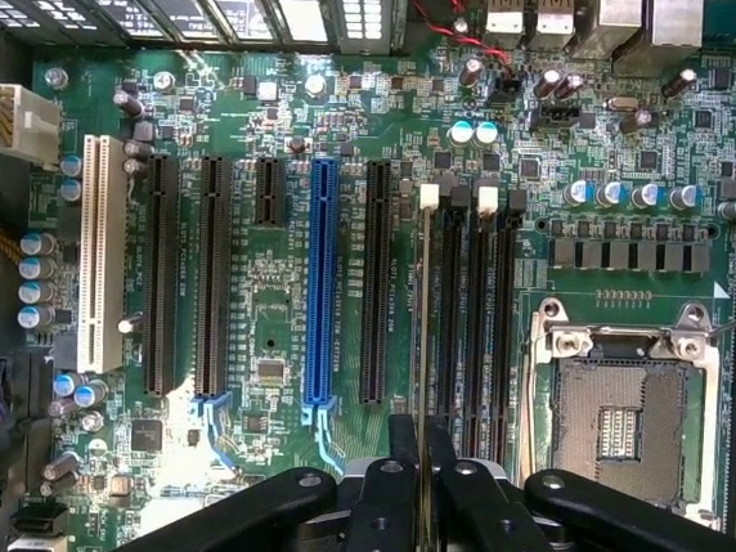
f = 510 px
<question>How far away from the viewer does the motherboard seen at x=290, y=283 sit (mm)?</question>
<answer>From the viewpoint of this photo, the motherboard seen at x=290, y=283 is 197mm away.</answer>
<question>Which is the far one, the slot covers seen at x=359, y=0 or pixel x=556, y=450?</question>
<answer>Between the slot covers seen at x=359, y=0 and pixel x=556, y=450, the object deeper in the scene is pixel x=556, y=450.</answer>
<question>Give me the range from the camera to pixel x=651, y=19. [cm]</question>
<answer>Along the camera's viewing axis, pixel x=651, y=19 is 16.4cm out.</answer>
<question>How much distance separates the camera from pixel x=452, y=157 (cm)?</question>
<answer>The distance from the camera to pixel x=452, y=157 is 19.5cm.</answer>
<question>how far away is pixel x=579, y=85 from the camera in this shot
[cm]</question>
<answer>The distance between the lens and pixel x=579, y=85 is 18.3cm.</answer>
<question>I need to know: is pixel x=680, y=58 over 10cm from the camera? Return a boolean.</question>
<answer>true</answer>
